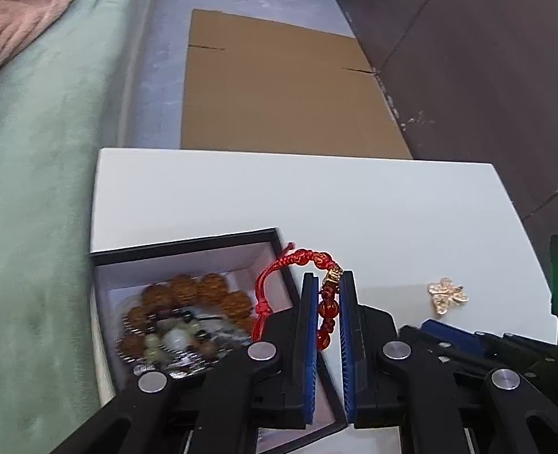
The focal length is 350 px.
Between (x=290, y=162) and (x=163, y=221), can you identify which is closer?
(x=163, y=221)

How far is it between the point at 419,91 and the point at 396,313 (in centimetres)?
94.5

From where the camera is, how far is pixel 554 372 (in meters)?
0.121

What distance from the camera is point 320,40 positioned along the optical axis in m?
1.221

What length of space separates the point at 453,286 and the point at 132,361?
0.263m

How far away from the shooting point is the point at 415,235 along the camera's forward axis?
30.5cm

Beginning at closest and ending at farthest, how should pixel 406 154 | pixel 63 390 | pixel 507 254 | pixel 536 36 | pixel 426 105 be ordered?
pixel 63 390
pixel 507 254
pixel 536 36
pixel 426 105
pixel 406 154

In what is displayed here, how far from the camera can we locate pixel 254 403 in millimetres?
71

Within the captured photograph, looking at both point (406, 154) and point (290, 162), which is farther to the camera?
point (406, 154)

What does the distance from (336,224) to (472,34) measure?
0.851 m

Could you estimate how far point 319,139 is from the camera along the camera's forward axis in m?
0.963

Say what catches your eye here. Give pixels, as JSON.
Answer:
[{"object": "knotted red cord", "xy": [327, 305]}]

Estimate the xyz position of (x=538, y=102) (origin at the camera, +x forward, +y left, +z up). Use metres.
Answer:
(0.606, -0.584, 0.274)

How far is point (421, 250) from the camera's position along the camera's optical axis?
0.982ft

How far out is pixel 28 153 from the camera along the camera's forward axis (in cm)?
22.9

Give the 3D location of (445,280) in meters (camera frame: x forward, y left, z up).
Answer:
(0.290, -0.148, -0.050)

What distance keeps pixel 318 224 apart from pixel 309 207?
0.017m

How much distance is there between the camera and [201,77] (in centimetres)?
94.4
